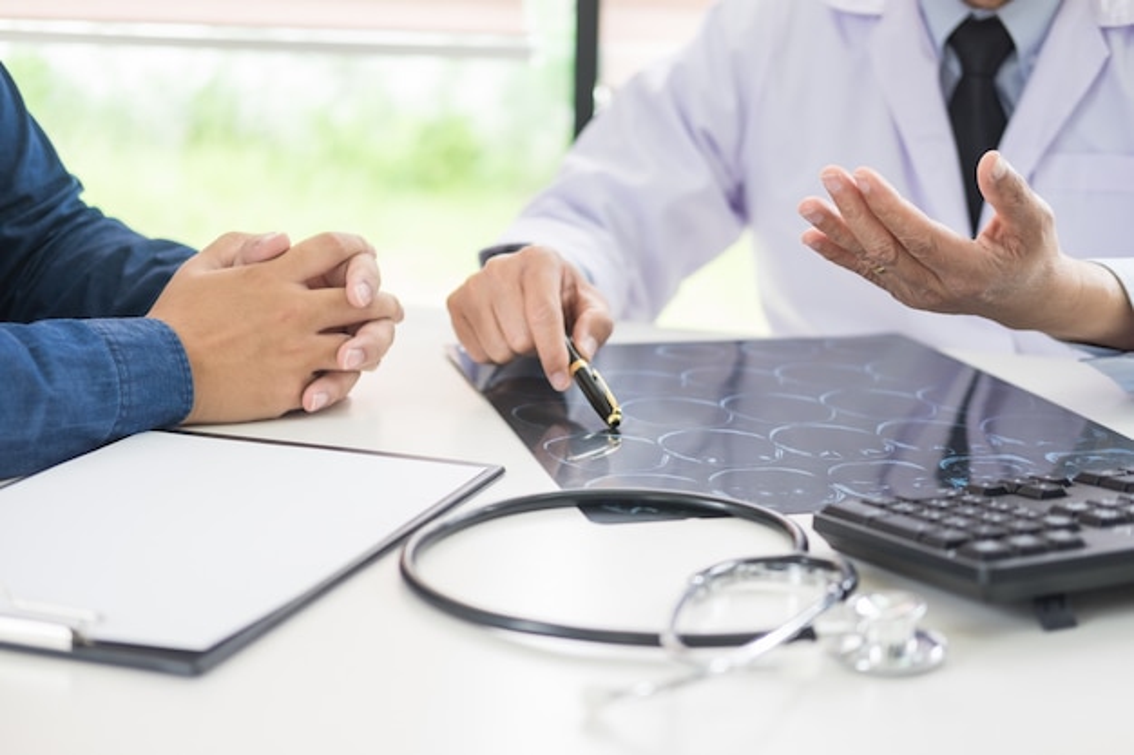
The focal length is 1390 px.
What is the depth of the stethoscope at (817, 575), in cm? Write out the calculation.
Edges: (413, 592), (914, 595)
True size: about 21.9 cm
Size in pixels = sqrt((914 - 413)^2 + (595 - 592)^2) = 501 px
Depth = focal length * true size / size in pixels = 1390 * 21.9 / 501 = 60.8 cm
